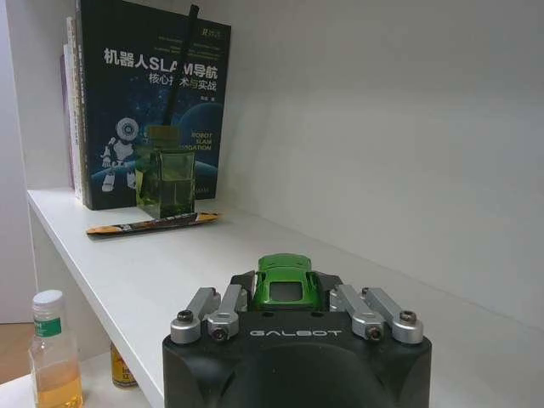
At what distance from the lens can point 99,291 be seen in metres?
0.251

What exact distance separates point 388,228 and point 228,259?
160 mm

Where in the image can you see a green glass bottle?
[166, 182]

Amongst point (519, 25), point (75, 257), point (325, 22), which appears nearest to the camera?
point (519, 25)

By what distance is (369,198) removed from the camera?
33.7cm

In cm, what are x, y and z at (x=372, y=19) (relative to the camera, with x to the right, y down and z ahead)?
(9.9, -17.7, 31.2)

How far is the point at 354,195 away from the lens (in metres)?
0.350

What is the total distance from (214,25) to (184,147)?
0.174 m

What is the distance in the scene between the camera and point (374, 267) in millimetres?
331

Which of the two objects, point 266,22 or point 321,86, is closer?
point 321,86

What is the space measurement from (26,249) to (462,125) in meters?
1.459

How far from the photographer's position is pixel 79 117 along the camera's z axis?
42.8 cm

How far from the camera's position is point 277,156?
1.418 ft

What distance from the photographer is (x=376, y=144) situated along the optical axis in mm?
325

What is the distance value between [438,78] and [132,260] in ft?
1.020

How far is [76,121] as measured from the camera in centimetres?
44.4

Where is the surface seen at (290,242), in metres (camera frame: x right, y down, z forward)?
(0.025, 0.042, 0.382)

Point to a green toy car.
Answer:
(286,279)
